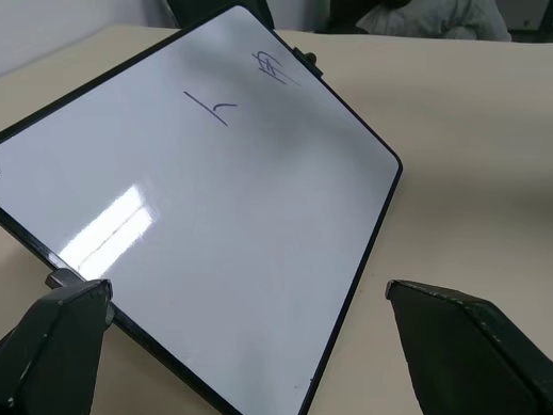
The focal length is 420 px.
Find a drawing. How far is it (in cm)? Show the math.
Position in the image: (262, 58)
Endpoints: (252, 54), (298, 84)
Apparent size = sqrt((298 - 252)^2 + (84 - 54)^2) = 55 px
Actual size ≈ 4.3 cm
Distance from the camera = focal length * actual size / apparent size = 420 * 4.3 / 55 = 32.8 cm
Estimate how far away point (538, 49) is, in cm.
52.6
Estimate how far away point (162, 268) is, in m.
0.20
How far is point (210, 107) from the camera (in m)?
0.27
